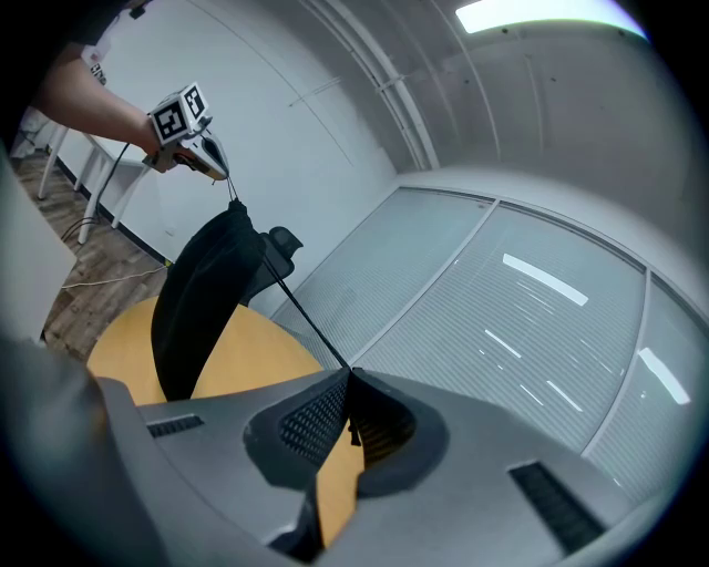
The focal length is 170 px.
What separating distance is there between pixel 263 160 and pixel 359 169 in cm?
99.2

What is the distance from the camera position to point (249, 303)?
1651 millimetres

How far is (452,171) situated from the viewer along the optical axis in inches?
53.72

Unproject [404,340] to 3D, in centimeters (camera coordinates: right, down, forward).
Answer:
(26.7, 29.4, 84.3)

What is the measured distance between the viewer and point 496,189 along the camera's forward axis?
3.161 feet

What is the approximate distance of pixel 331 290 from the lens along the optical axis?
1.423 meters

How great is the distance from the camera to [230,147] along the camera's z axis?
102.5 centimetres

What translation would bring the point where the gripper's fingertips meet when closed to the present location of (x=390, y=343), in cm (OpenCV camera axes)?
(20.4, 27.0, 77.3)

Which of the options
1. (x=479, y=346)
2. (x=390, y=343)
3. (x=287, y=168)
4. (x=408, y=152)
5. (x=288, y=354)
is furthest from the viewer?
(x=408, y=152)

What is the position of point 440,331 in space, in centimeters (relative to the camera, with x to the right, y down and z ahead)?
(42.6, 23.1, 76.2)

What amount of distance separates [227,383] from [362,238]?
1488 millimetres

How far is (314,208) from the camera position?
5.203 feet

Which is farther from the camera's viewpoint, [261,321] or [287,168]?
[287,168]

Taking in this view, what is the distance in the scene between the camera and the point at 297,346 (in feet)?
3.027

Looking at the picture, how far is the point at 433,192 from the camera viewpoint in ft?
4.517

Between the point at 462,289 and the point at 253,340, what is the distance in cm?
105.8

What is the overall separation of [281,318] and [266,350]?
1.039 metres

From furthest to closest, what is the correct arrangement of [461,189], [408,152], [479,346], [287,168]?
[408,152]
[287,168]
[461,189]
[479,346]

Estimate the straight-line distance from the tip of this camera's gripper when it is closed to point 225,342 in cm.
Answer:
64.2

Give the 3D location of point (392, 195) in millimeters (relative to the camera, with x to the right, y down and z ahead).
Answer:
(430, -1016, 1733)

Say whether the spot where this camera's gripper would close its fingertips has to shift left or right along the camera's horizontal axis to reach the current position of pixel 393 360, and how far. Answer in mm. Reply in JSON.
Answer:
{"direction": "right", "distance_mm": 211}

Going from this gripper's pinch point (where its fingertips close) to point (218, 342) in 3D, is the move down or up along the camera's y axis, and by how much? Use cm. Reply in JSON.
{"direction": "down", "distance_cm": 15.3}

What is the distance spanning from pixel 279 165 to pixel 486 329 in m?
1.969

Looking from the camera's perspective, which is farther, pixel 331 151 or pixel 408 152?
pixel 408 152

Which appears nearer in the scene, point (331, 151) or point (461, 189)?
point (461, 189)

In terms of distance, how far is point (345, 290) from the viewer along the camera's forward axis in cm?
132.7

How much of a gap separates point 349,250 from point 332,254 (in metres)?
0.230
